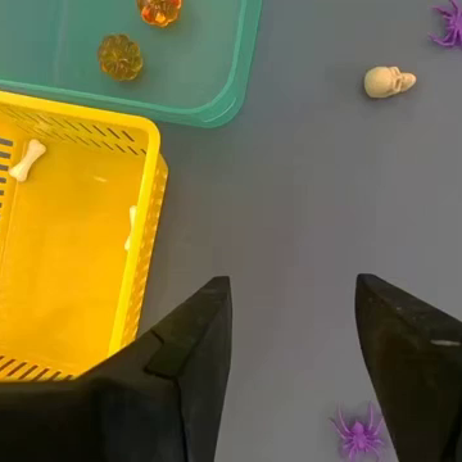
The planar move that aligns the end effector with the white bone seen at (26, 159) is 13.6 cm left and 1.1 cm up.
The distance between the lens and the white bone seen at (26, 159) is 23.3 cm.
